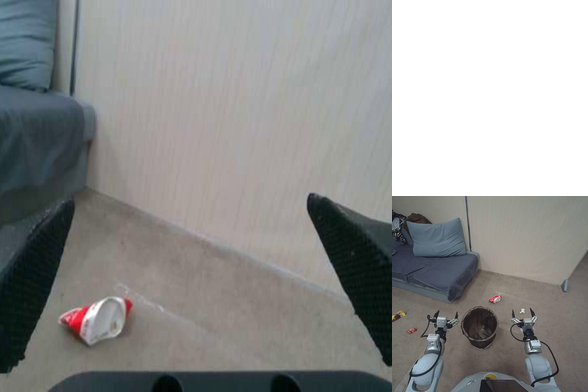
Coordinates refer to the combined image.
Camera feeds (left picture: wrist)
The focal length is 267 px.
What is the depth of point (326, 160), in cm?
87.6
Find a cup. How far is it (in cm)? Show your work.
Position in the image: (96, 319)
Opposite edges: (71, 331), (130, 310)
Size in pixels = sqrt((130 - 71)**2 + (331 - 310)**2) = 63 px
Physical size ~ 13.4 cm
Depth = focal length * physical size / size in pixels = 267 * 13.4 / 63 = 56.8 cm
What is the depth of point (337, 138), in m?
0.851
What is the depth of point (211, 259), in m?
0.962
